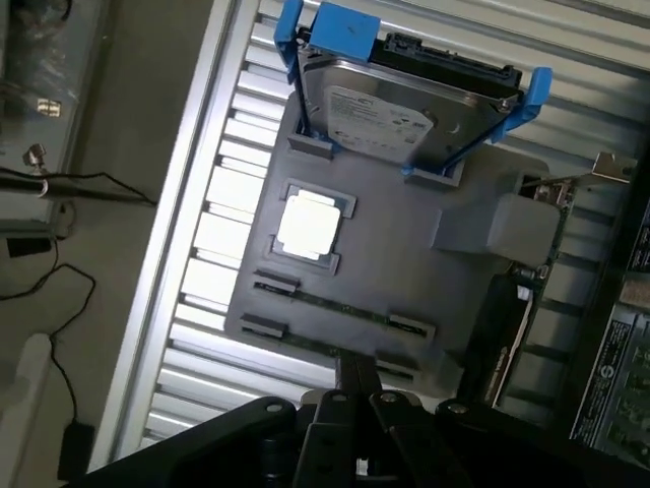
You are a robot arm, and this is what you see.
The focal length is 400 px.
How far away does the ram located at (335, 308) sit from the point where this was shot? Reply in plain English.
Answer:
The distance from the camera to the ram located at (335, 308) comes out to 12.6 inches.
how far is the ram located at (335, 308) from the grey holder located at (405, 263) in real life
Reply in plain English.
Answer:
The grey holder located at (405, 263) and the ram located at (335, 308) sit about 2.6 inches from each other.
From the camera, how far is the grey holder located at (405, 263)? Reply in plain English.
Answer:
The camera is separated from the grey holder located at (405, 263) by 12.5 inches.
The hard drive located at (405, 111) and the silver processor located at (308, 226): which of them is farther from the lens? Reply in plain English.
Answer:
Looking at the hard drive located at (405, 111) and the silver processor located at (308, 226), the one further back is the silver processor.
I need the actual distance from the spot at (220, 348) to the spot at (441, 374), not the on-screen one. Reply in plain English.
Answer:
The distance from the spot at (220, 348) to the spot at (441, 374) is 7.2 inches.
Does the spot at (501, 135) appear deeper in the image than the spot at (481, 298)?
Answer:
No.
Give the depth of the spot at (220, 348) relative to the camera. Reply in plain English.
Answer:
In camera coordinates, the spot at (220, 348) has a depth of 13.2 inches.
